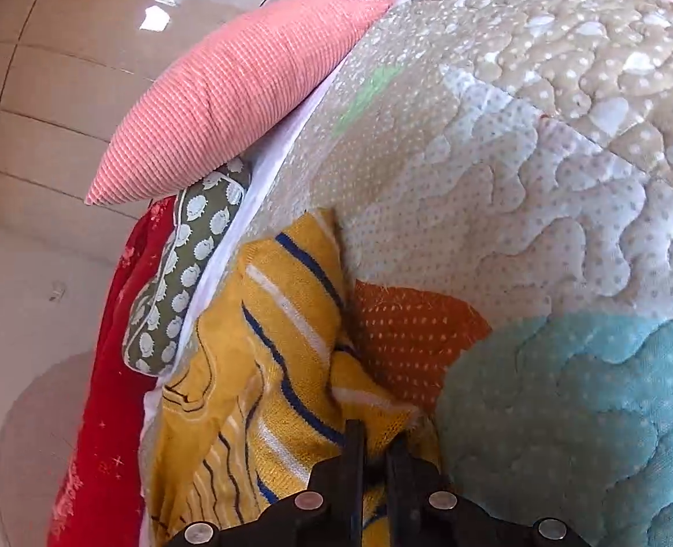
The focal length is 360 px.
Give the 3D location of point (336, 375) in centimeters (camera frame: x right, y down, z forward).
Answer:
(0.0, 3.8, 13.0)

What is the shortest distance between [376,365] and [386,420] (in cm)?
3.6

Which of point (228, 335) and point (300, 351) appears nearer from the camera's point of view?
point (300, 351)

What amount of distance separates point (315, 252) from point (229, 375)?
0.501 ft

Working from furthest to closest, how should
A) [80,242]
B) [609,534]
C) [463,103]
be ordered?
1. [80,242]
2. [463,103]
3. [609,534]

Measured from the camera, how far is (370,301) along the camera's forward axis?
0.159 m

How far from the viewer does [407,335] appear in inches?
5.19

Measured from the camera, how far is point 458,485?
0.290 feet

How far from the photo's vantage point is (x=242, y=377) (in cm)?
25.9

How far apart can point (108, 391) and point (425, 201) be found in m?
0.834

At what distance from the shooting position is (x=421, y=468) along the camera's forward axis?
8.4 centimetres

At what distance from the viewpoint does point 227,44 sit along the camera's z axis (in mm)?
338

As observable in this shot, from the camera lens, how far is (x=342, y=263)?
0.189 m

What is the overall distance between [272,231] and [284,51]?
9.34 inches

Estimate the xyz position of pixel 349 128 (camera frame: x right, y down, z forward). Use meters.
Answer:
(0.007, -0.105, 0.240)

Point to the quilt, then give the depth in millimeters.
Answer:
(606,226), 77 millimeters

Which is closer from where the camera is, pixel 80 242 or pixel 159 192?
pixel 159 192

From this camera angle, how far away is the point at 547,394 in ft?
0.253

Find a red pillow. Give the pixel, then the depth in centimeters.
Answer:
(103,400), 66.1 centimeters

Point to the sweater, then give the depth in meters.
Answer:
[282, 342], 0.147 meters
